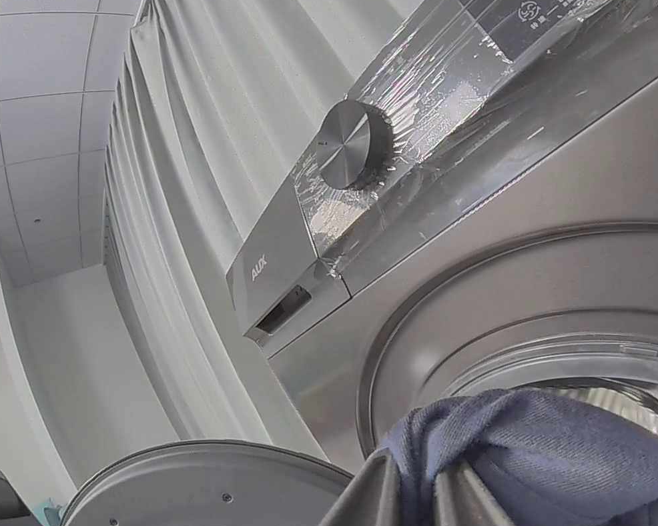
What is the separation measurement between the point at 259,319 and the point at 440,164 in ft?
0.891

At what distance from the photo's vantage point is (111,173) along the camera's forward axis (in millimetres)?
2614

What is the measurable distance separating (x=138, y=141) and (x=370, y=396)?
2.116m

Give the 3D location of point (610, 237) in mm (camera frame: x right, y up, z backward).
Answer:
(136, 14, -133)

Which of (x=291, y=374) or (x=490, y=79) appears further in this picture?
(x=291, y=374)

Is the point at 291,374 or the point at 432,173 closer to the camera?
the point at 432,173

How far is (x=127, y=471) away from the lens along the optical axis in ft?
0.989

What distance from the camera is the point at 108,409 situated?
3147 millimetres

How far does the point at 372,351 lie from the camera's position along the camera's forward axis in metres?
0.282

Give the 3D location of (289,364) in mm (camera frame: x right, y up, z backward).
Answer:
(-46, -113, -388)

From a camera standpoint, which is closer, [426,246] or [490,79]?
[490,79]

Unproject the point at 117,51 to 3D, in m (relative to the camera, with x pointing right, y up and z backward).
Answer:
(-1.440, 1.341, -1.944)

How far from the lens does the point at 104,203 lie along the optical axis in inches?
126.75

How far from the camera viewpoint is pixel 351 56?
84.8cm

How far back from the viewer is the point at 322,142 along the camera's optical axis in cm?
24.0

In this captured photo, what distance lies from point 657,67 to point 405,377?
26.7 cm

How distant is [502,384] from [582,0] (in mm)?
221

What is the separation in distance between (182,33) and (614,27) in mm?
1910

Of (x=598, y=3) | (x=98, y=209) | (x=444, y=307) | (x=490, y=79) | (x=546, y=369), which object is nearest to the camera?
(x=598, y=3)

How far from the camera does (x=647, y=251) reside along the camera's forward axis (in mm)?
121

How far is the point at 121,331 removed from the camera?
3.632 metres

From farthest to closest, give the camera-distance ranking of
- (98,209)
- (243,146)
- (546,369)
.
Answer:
(98,209), (243,146), (546,369)

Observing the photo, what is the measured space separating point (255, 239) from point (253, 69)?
105.3cm
